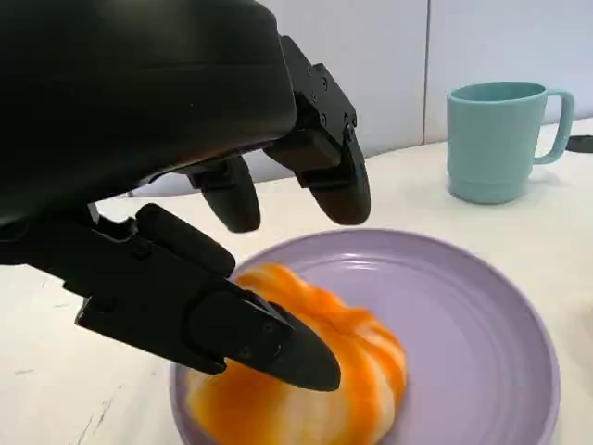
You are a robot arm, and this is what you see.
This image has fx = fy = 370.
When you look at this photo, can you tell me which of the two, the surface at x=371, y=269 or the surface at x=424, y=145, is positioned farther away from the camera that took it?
That's the surface at x=424, y=145.

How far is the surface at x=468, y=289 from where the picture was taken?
Roughly 9 inches.

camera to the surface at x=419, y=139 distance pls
19 inches.

